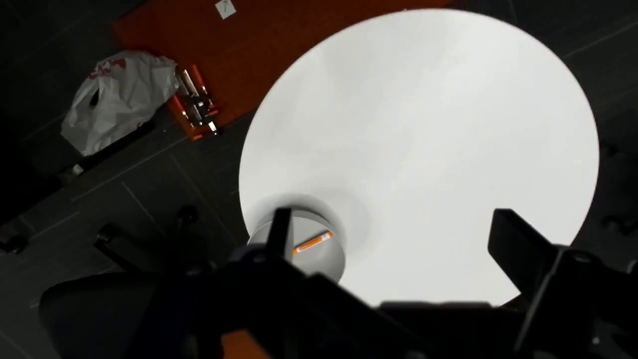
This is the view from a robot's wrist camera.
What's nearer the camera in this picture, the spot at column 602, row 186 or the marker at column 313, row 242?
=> the marker at column 313, row 242
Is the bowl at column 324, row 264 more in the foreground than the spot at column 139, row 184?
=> yes
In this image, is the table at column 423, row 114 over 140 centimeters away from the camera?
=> no
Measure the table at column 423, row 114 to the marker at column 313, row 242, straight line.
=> 28 centimeters
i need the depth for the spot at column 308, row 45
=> 132 centimeters
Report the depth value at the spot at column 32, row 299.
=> 192 centimeters
